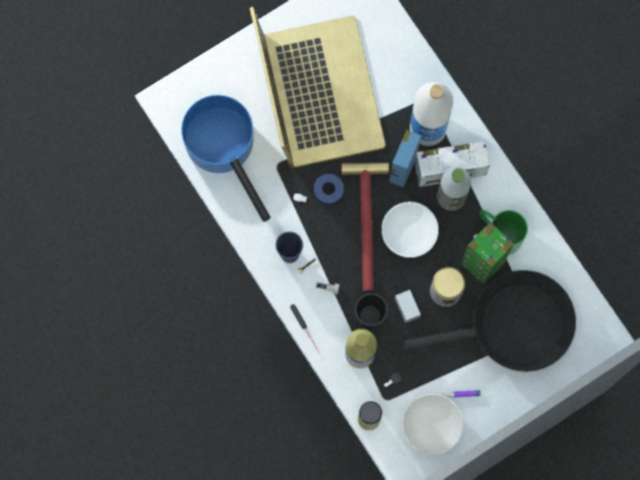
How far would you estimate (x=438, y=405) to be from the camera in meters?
4.377

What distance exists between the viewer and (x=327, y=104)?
4525mm

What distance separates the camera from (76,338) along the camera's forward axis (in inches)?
200.34

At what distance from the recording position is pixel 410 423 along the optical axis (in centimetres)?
436.6

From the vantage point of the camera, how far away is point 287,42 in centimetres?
455.8

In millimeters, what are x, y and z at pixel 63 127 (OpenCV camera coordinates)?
(-707, -310, 5213)

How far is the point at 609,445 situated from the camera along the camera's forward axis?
5034 millimetres

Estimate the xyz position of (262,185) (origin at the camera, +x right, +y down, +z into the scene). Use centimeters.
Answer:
(-13.7, -13.0, 449.6)

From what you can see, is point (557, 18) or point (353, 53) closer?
point (353, 53)

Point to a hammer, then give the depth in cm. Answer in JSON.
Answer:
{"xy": [366, 213], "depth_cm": 445.6}

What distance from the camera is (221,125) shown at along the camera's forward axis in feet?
14.837

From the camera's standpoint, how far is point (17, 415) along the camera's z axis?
5.044 m

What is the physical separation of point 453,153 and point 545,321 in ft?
1.472

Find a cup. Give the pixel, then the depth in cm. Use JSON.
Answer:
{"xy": [371, 309], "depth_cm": 442.9}

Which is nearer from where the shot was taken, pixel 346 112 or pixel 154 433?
pixel 346 112

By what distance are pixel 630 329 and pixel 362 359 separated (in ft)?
3.675

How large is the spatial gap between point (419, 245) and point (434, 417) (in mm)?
408

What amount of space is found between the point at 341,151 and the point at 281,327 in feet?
2.496
